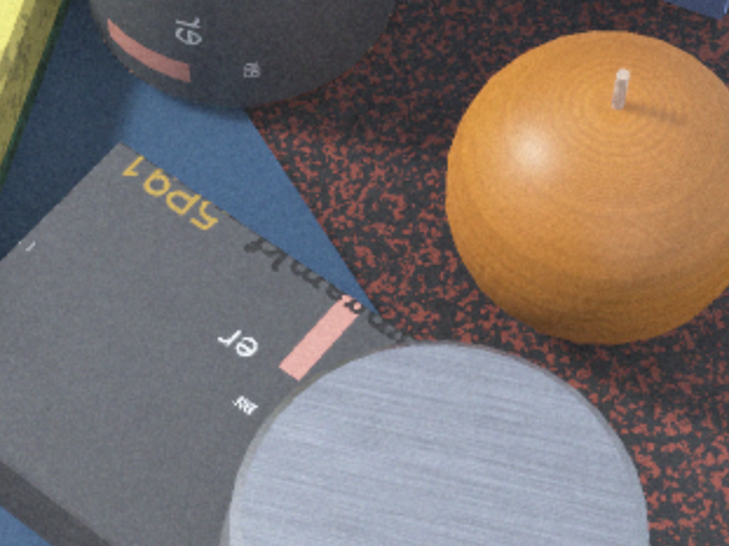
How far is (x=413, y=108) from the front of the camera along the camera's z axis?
0.512 m

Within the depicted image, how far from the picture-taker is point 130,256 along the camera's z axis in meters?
0.452

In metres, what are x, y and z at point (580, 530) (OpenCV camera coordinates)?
(0.034, 0.041, 0.349)

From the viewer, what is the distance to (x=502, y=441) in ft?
1.172

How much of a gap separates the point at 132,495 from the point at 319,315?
5.5 cm

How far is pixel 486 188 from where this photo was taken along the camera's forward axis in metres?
0.443

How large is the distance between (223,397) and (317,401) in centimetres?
7.8

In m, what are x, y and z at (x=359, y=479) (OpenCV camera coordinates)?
(-0.001, 0.033, 0.353)

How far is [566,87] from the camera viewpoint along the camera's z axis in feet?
1.449

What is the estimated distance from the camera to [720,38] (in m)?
0.522

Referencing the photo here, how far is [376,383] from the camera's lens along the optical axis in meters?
0.363

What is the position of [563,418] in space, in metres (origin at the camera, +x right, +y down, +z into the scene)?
(0.033, 0.024, 0.359)

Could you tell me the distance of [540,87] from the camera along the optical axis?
17.47 inches

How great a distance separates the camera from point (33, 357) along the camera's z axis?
44.0 cm
